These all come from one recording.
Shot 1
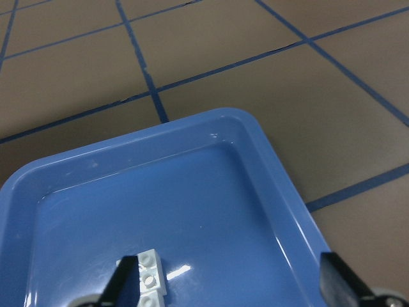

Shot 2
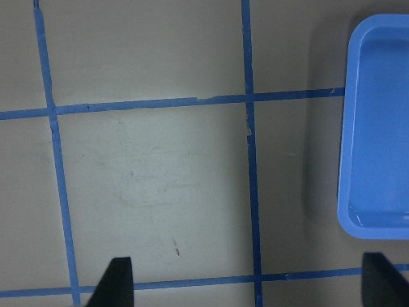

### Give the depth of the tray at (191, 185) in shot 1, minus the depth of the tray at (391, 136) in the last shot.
-17 centimeters

